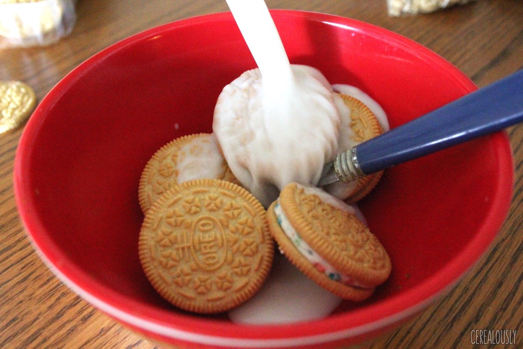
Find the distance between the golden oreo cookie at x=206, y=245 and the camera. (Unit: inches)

roughly 7.5 inches

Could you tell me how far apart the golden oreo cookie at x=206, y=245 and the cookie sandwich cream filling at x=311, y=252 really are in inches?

roughly 1.5 inches

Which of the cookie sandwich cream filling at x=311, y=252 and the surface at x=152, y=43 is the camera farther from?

the surface at x=152, y=43

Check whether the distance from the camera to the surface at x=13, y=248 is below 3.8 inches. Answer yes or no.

no

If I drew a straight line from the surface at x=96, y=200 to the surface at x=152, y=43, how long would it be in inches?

roughly 2.6 inches

